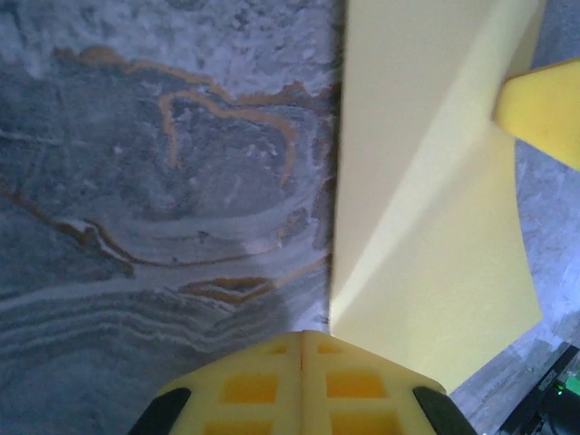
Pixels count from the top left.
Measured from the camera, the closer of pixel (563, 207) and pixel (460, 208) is pixel (460, 208).
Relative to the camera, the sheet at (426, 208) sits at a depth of 11.7 centimeters.
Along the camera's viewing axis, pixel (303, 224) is 8.5 centimeters out.
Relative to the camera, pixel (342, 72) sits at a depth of 7.7 centimeters.
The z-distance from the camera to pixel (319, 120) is 7.7 centimeters.
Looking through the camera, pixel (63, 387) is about 6.2 centimeters away.
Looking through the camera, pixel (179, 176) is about 6.2 centimeters away.
